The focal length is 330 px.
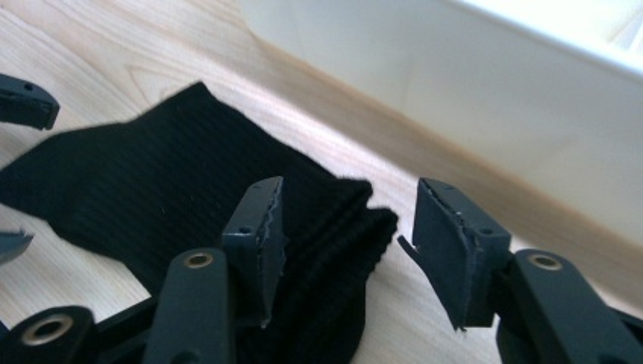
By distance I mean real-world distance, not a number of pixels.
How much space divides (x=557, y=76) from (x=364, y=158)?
0.082 m

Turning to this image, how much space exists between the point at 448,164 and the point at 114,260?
0.157 m

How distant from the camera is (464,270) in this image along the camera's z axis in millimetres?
70

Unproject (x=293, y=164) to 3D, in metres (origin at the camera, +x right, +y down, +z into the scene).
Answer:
(-0.011, -0.008, 0.138)

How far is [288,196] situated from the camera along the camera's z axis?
131 millimetres

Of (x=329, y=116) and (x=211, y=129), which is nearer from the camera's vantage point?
(x=211, y=129)

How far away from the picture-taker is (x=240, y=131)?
0.446 ft

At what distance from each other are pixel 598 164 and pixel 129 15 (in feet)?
0.822

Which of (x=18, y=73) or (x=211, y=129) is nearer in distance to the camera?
(x=211, y=129)

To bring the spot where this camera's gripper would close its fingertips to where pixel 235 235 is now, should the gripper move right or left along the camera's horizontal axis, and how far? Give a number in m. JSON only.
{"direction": "left", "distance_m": 0.026}

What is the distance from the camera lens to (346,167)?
0.154 meters

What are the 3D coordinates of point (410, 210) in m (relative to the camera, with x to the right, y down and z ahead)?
(0.040, 0.012, 0.144)

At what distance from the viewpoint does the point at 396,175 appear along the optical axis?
151 millimetres

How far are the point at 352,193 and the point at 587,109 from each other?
77 mm

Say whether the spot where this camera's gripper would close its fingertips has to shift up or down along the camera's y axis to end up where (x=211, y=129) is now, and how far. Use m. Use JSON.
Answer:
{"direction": "up", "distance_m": 0.030}

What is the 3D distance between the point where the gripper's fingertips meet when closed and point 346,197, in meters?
0.015

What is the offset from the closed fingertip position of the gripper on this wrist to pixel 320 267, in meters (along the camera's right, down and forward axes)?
(-0.009, 0.020, -0.001)

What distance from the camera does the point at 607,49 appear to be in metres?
0.076

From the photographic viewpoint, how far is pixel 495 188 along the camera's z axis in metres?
0.144

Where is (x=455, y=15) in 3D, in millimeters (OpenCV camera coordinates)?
(38, -47, 91)

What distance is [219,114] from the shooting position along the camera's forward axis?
0.138 metres

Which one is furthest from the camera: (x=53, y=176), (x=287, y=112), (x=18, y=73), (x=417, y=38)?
(x=18, y=73)

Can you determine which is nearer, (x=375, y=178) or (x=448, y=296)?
(x=448, y=296)

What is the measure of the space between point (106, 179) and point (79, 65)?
116 millimetres

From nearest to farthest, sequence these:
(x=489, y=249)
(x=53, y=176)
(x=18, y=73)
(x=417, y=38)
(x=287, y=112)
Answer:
(x=489, y=249), (x=417, y=38), (x=53, y=176), (x=287, y=112), (x=18, y=73)

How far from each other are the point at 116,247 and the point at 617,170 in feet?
0.557

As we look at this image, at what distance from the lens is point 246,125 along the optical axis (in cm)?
13.8
